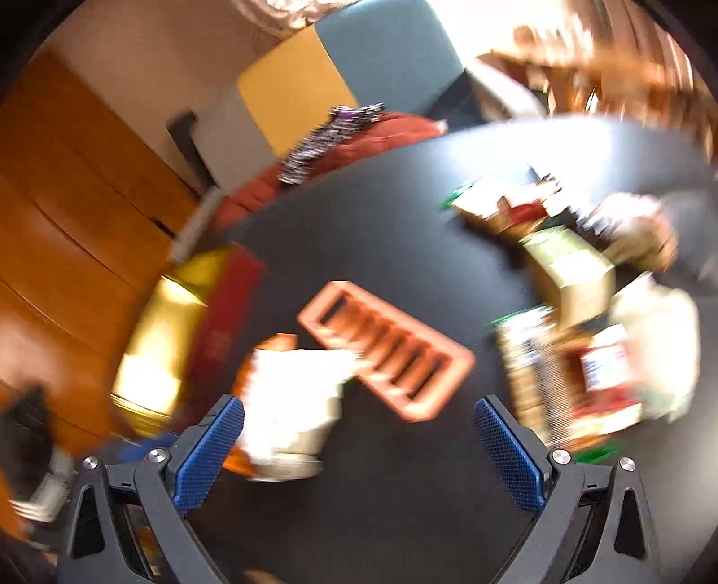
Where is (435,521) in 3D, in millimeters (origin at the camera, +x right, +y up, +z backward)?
(46, -122, -126)

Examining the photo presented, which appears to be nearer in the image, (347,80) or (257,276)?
(257,276)

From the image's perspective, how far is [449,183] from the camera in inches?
10.76

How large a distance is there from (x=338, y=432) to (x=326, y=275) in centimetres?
16.2

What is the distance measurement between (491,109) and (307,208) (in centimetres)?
71.9

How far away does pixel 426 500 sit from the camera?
0.136m

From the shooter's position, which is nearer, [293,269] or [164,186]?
[293,269]

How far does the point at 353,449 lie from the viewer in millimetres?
176

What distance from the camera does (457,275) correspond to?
21.0cm

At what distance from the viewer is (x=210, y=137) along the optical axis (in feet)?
2.914

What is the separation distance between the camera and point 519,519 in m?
0.103

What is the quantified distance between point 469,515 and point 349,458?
90mm

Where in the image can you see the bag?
(292,404)

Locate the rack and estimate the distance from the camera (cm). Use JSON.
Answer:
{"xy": [386, 351], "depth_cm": 18.5}

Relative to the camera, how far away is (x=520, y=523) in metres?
0.101

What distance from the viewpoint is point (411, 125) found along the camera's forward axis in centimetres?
48.1

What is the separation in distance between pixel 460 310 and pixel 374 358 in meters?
0.072

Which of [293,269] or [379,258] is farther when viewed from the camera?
[293,269]

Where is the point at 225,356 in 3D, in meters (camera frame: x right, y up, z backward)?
(-0.149, -0.045, -0.285)
